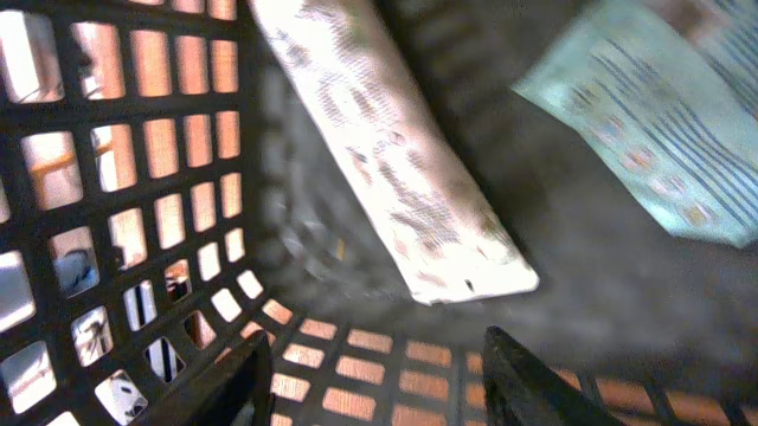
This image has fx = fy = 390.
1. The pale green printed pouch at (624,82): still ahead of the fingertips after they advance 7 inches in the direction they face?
no
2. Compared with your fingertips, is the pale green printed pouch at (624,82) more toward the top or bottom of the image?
top
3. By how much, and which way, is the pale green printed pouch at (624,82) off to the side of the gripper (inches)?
right 4 inches
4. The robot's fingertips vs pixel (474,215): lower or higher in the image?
lower
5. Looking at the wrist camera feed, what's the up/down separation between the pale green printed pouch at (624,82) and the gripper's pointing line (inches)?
up 2 inches
